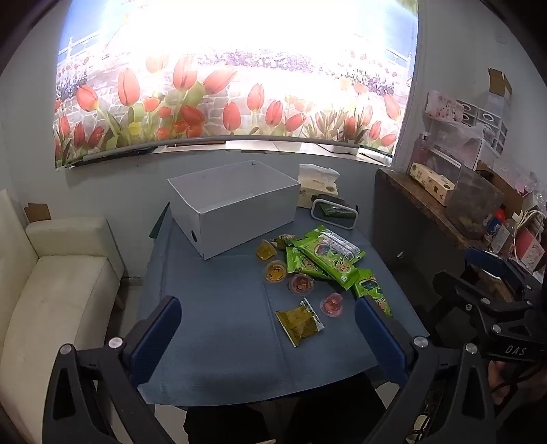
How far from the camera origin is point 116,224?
2.503ft

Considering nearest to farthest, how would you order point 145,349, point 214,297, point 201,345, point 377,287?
point 145,349, point 201,345, point 214,297, point 377,287

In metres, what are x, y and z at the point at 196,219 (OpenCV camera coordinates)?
(-0.142, -0.032, 0.386)

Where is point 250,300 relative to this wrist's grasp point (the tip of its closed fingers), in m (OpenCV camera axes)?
(-0.038, 0.085, 0.250)

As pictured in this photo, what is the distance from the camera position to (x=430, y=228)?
116.1 centimetres

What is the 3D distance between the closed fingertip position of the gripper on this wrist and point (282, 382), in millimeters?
230

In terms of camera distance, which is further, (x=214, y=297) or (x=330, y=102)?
(x=330, y=102)

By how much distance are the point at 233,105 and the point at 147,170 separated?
395mm

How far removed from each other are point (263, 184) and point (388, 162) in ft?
2.13

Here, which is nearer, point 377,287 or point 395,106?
point 377,287

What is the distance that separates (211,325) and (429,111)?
1.15 metres

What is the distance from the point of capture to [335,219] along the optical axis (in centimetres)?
59.6

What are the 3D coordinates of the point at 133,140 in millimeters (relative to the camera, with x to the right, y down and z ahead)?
(-464, -322, 544)

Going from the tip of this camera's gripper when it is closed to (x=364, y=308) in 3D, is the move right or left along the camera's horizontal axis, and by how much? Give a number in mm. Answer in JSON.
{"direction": "right", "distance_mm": 49}

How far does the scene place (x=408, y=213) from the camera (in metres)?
1.05

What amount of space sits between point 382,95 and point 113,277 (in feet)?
4.74

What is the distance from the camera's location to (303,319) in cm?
33.2

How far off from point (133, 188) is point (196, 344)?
68.3 cm

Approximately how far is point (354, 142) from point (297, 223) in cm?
49.3

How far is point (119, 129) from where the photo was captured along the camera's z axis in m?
0.50

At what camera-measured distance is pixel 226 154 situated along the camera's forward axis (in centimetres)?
70.3

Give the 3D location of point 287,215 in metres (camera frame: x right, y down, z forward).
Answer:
(0.046, -0.057, 0.567)

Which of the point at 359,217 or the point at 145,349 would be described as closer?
the point at 145,349

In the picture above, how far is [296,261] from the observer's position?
1.362 feet

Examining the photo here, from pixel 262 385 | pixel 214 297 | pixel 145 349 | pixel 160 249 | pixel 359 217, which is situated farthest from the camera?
pixel 359 217

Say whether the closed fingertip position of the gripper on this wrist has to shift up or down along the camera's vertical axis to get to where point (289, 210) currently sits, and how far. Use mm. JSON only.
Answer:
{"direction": "up", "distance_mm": 104}

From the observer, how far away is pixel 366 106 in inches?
26.39
